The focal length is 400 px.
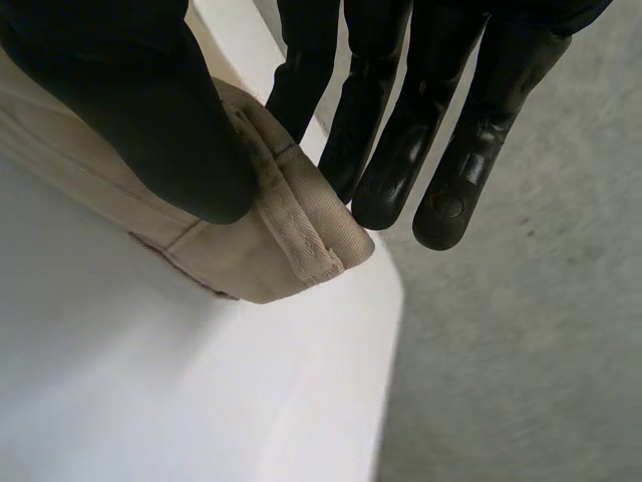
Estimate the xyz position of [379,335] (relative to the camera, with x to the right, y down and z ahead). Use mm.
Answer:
(77, 122, 493)

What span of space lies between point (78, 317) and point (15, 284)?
0.028 metres

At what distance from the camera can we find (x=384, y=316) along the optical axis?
0.535 meters

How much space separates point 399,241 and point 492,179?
0.170 metres

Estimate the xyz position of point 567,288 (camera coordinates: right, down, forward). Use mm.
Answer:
(382, 78, 599)

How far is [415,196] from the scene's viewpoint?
621 millimetres

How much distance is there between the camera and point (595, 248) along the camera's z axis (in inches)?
22.33

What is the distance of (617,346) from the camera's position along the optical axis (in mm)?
609

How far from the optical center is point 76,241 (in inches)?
7.28

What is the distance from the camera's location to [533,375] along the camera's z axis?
2.211 feet

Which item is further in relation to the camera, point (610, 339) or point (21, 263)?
point (610, 339)

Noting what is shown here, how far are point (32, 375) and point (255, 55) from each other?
46.3cm

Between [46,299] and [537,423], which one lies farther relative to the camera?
[537,423]

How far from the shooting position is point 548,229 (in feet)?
1.898

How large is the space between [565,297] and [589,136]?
0.244 m

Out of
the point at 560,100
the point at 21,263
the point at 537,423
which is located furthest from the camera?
the point at 537,423

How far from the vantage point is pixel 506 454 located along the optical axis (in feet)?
2.479
